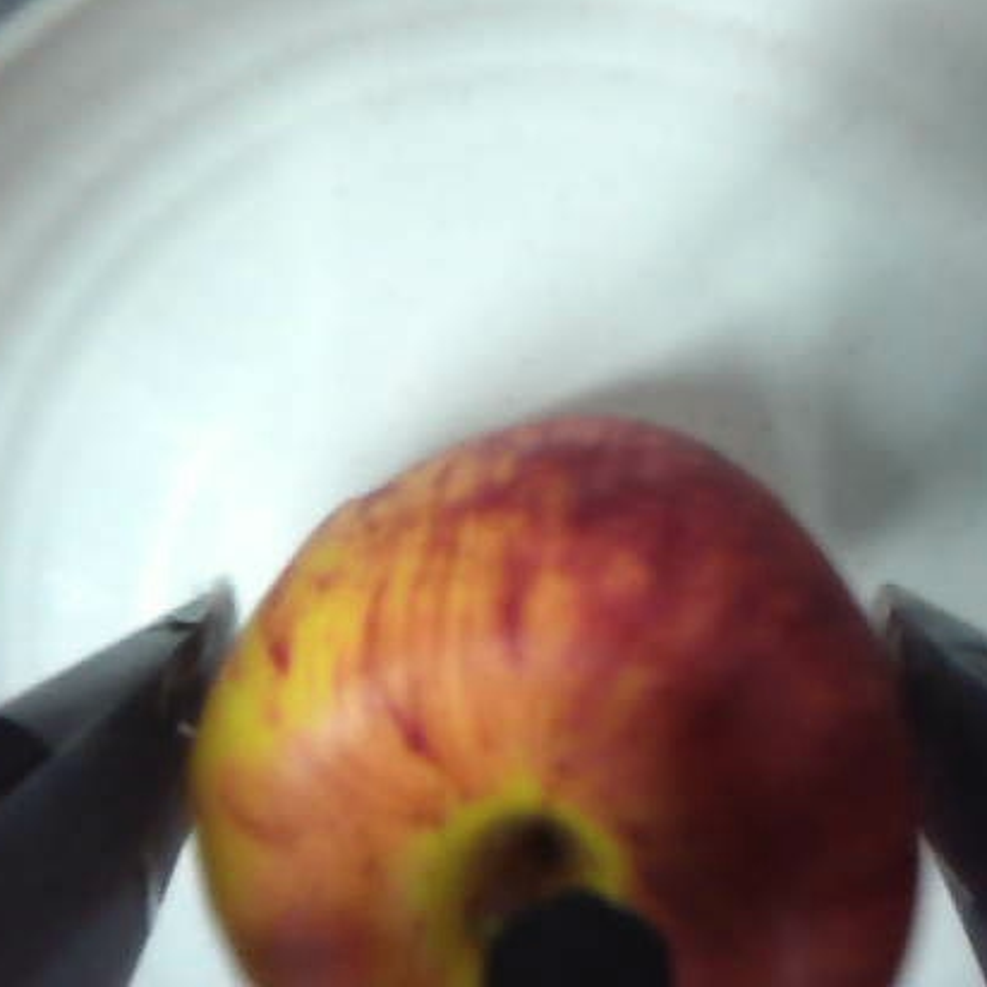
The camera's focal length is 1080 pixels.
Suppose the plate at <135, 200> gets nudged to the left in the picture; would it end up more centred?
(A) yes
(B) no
(B) no

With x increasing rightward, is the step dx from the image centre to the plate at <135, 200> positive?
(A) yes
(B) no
(B) no

